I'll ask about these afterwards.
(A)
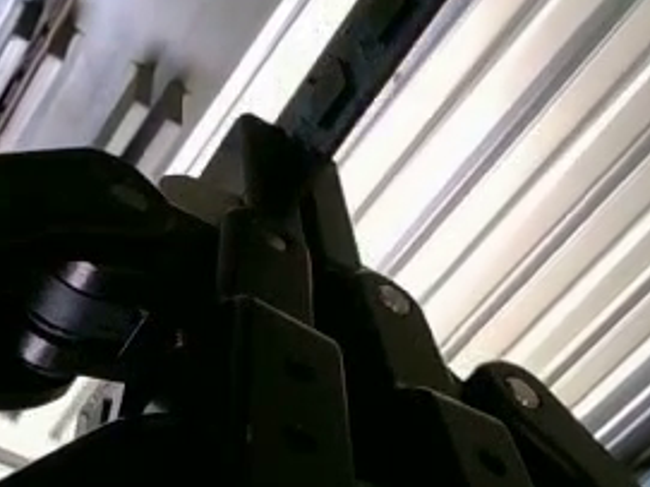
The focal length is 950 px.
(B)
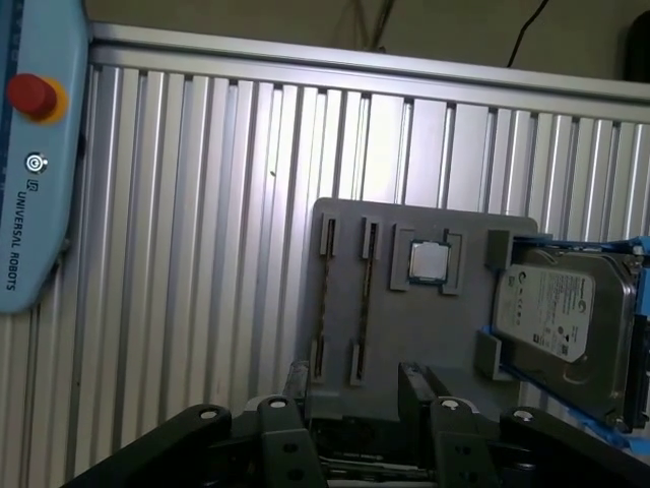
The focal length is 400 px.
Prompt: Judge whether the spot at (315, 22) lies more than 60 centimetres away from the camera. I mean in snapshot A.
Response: No.

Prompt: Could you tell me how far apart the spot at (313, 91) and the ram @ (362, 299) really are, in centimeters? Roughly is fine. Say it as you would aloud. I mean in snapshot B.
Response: Nineteen centimetres.

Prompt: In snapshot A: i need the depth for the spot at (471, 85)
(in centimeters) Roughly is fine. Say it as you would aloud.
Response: Twenty-nine centimetres.

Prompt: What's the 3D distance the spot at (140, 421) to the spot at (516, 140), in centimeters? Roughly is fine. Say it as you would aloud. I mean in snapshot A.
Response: Twenty-three centimetres.

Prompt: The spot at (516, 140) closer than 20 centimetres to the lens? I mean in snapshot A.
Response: No.

